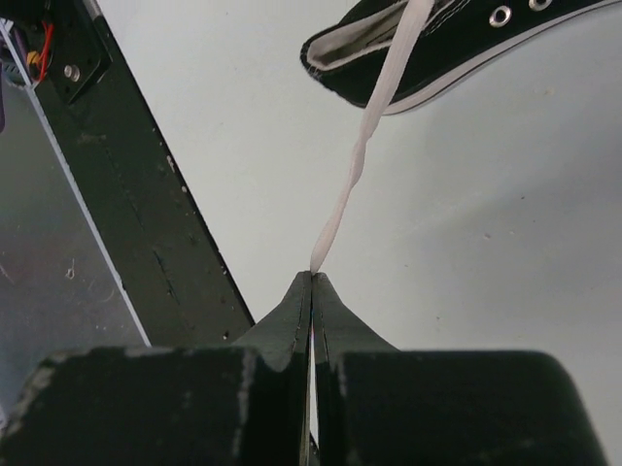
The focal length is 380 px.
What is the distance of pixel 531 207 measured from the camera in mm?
209

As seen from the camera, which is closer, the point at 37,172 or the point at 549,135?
the point at 549,135

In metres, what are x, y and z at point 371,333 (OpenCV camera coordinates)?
(0.013, 0.022, 0.087)

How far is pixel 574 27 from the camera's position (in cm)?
18.8

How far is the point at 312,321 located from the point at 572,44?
0.655 feet

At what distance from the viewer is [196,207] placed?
31.6 centimetres

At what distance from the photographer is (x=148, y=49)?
1.031 feet

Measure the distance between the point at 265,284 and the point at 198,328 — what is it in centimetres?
8.5

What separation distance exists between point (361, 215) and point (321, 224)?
1.19 inches

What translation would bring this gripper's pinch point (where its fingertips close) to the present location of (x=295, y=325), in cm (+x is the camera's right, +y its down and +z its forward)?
(-0.3, 0.5, -5.8)

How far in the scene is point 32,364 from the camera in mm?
477

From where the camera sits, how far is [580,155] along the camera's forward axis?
0.641 ft

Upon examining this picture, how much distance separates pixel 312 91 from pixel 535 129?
5.42 inches

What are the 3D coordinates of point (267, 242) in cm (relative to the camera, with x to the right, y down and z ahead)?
(-3.6, 0.5, 29.0)

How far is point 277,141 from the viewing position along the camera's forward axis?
273mm

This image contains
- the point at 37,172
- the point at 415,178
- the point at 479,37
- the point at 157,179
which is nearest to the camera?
the point at 479,37

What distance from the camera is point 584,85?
0.624 feet

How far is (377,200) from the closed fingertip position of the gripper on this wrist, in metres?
0.113

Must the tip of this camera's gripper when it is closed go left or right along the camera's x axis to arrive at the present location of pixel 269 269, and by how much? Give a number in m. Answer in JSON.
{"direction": "left", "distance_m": 0.034}

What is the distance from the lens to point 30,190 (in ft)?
1.362

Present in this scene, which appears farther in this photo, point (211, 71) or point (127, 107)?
point (127, 107)

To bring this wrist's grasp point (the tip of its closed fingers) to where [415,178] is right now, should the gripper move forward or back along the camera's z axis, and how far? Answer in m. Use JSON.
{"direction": "forward", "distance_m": 0.085}

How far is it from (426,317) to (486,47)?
0.518 feet

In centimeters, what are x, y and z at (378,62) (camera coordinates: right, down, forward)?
(3.0, -8.4, 18.3)

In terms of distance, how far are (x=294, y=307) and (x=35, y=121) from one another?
0.427 metres

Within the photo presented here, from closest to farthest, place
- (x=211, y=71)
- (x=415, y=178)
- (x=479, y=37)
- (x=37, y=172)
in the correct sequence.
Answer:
1. (x=479, y=37)
2. (x=415, y=178)
3. (x=211, y=71)
4. (x=37, y=172)
